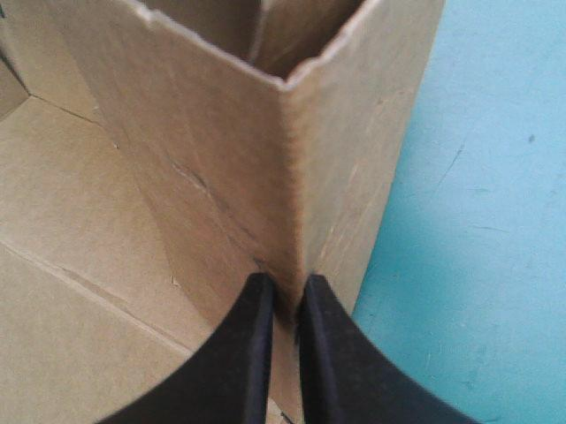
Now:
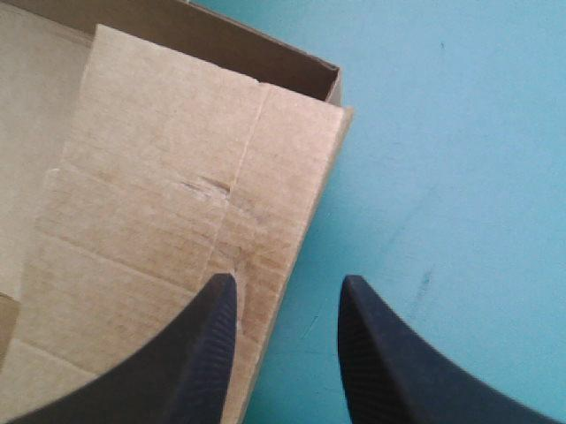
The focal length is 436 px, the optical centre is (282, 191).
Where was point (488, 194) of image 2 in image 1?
out of view
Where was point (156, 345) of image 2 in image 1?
on the gripper
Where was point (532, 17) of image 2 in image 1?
out of view
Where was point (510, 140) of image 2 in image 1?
out of view
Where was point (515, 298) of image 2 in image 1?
out of view
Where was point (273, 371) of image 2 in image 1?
[415, 211]
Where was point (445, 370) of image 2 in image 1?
on the gripper
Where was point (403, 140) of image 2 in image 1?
out of view
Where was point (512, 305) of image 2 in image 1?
out of view
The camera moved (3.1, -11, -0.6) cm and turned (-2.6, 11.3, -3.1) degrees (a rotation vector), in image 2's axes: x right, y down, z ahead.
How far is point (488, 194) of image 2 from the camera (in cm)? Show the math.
Same point in image 1: out of view, so can't triangulate
Depth ≈ 26.6 cm
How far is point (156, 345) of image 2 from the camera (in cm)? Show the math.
Same point in image 1: it moves with the camera, so can't triangulate
Depth ≈ 8.2 cm
